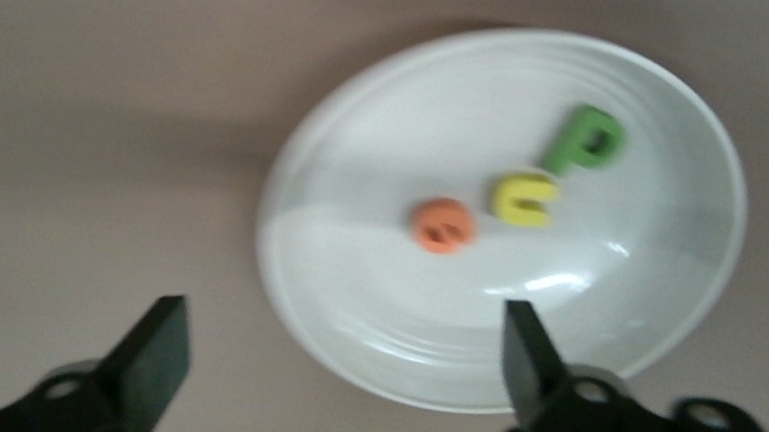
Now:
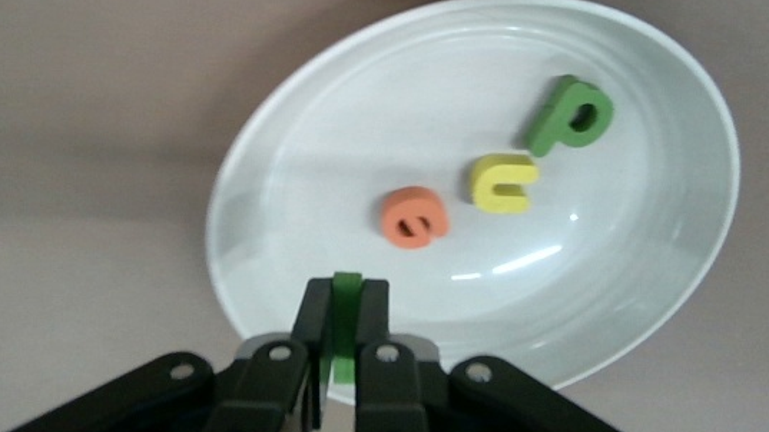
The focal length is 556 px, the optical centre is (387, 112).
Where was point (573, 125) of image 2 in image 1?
[588, 149]
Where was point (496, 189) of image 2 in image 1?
[518, 204]
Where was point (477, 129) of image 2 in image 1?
[501, 148]
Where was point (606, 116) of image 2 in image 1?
[619, 143]
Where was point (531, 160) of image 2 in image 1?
[551, 180]
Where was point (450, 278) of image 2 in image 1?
[476, 284]
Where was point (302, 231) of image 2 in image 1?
[343, 231]
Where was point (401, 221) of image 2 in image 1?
[431, 227]
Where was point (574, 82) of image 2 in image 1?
[590, 111]
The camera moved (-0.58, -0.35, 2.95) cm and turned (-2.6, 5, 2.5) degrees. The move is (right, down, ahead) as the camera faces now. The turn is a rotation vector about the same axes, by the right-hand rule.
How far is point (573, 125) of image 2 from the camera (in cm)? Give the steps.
Same point in image 1: (588, 149)
Lens distortion: small
Without the rotation = (588, 149) rotated by (2.6, -5, -2.5) degrees = (535, 116)
Shift in x = 535 - 573 = -38 px
Pixels from centre = 535 - 387 = 148 px
Depth = (focal length × move right - pixels from centre × move ahead) / shift = (556 × (-0.58) - 148 × 2.95) / (-38) = (-322.48 - 436.6) / (-38) = -759.08 / (-38) = 20.0 cm
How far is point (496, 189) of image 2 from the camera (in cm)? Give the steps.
Same point in image 1: (518, 204)
Lens distortion: small
Without the rotation = (518, 204) rotated by (2.6, -5, -2.5) degrees = (470, 172)
Shift in x = 470 - 496 = -26 px
Pixels from centre = 470 - 387 = 83 px
Depth = (focal length × move right - pixels from centre × move ahead) / shift = (556 × (-0.58) - 83 × 2.95) / (-26) = (-322.48 - 244.85) / (-26) = -567.33 / (-26) = 21.8 cm
